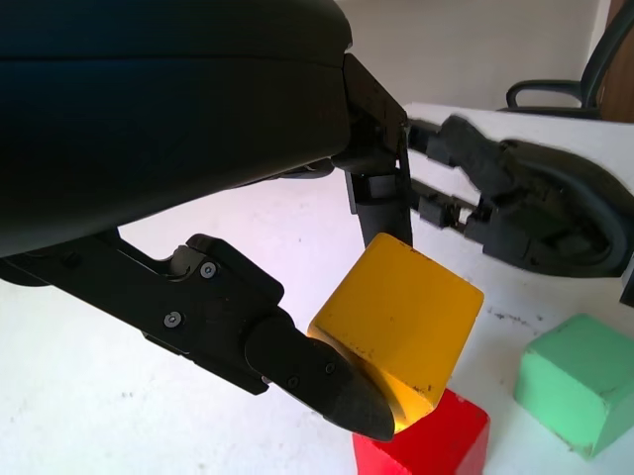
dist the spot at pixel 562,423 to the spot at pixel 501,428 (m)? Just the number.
0.030
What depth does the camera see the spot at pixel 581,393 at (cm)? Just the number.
18.3
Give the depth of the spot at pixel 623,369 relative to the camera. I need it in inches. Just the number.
7.2
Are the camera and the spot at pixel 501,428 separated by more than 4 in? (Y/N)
Y
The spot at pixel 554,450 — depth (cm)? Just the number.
20.5
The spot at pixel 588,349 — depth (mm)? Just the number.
194
